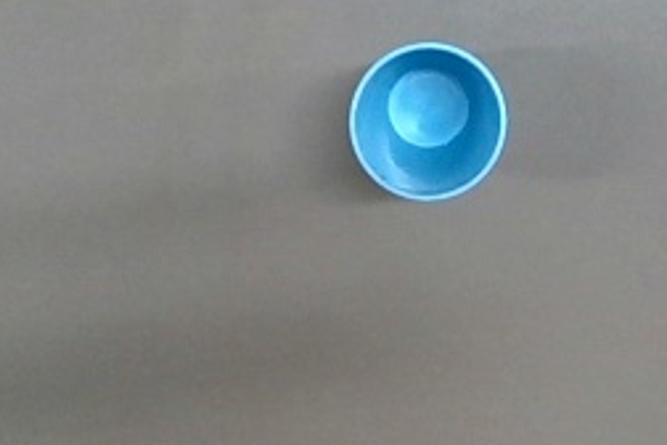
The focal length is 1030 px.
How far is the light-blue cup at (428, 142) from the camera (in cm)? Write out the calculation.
True span ≈ 8.8 cm
Edges: (428, 43), (428, 199)
Apparent span = 199 - 43 = 156 px
Depth = focal length · true span / apparent span = 1030 · 8.8 / 156 = 58.1 cm
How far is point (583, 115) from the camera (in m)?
0.614
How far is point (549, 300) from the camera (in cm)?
63.3
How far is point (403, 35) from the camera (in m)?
0.610
